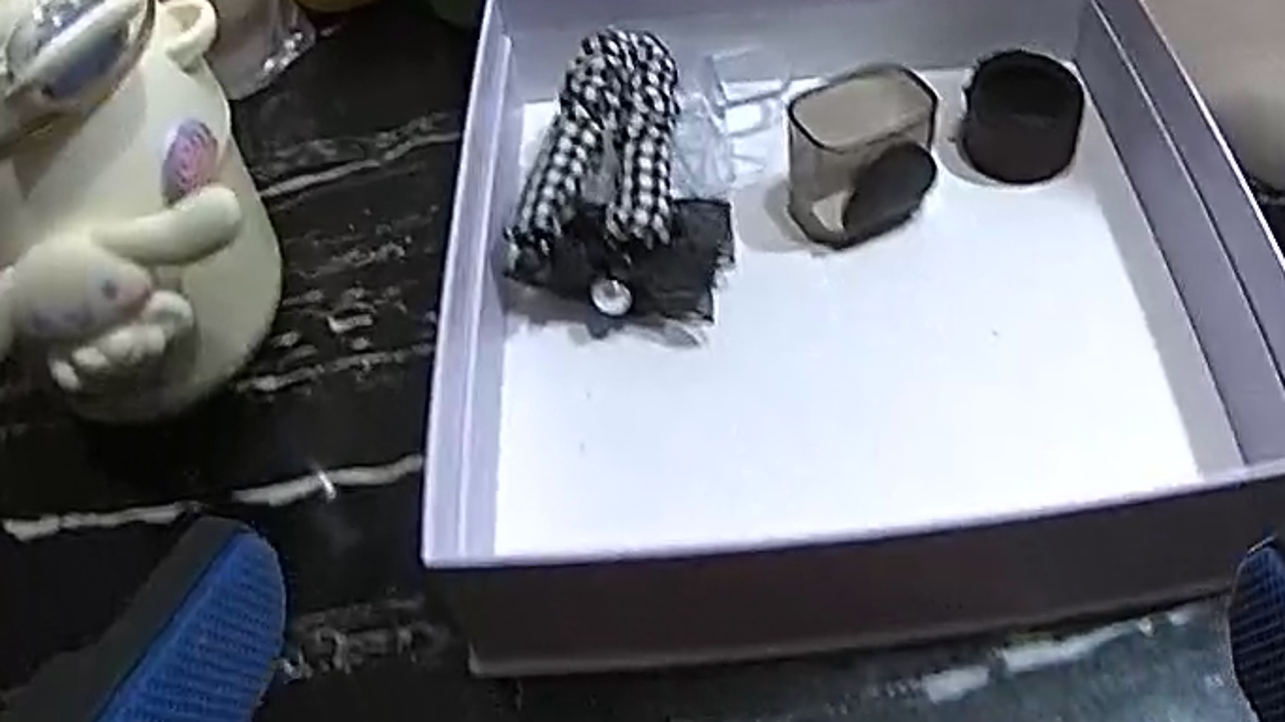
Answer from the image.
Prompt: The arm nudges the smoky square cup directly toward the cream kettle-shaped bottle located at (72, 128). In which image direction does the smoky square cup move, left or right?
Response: Left

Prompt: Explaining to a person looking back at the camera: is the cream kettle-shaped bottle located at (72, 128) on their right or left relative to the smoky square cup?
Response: Right

